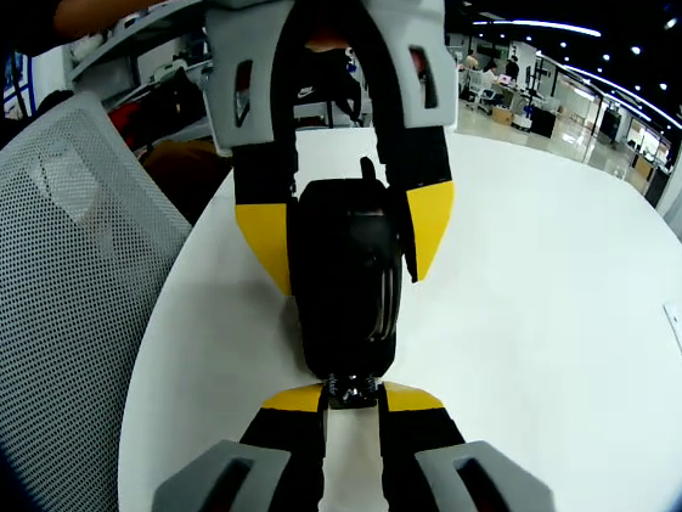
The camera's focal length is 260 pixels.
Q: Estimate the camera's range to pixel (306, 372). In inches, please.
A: About 5.3 inches.
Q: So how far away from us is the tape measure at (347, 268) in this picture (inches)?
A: About 3.9 inches.
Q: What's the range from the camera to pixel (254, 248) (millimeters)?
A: About 107 millimeters.
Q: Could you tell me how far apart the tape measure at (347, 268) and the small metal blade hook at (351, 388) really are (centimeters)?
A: About 6.4 centimeters.
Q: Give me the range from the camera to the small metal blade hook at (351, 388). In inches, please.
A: About 4.6 inches.
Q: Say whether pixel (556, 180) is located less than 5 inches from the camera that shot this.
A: No.
